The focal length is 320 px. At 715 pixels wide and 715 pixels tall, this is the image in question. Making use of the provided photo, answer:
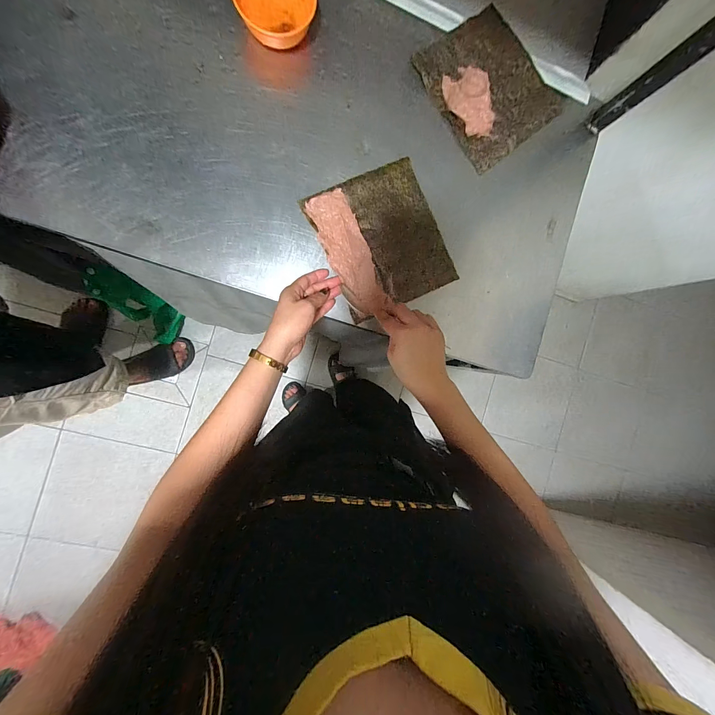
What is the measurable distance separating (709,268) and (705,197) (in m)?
0.25

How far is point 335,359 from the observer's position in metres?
1.25

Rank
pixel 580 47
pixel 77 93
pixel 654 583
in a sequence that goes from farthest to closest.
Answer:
pixel 654 583
pixel 580 47
pixel 77 93

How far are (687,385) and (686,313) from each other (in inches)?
13.44

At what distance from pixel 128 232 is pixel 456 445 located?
1.641 ft

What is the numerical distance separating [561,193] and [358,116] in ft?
1.19

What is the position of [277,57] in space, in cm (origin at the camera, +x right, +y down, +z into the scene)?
(-11.4, -42.8, 45.0)

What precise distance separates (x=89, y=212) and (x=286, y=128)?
29.0cm

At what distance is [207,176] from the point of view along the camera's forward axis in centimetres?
44.2

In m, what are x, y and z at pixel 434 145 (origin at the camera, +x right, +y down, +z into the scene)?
(0.122, -0.333, 0.496)

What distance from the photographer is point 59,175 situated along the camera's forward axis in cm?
40.4

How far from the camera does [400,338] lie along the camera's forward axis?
37.9cm

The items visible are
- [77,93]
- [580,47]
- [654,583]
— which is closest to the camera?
[77,93]

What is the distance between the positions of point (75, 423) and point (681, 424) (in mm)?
2489

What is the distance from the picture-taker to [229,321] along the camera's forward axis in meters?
0.91

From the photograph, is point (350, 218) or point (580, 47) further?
point (580, 47)

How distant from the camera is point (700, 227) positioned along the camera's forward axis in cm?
104.5

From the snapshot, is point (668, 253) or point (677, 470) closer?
point (668, 253)

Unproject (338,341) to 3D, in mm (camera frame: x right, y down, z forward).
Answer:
(-77, -64, 1250)

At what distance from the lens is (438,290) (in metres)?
0.50

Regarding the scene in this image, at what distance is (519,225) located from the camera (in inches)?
20.60

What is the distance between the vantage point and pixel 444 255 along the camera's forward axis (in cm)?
50.2

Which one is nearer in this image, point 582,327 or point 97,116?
point 97,116
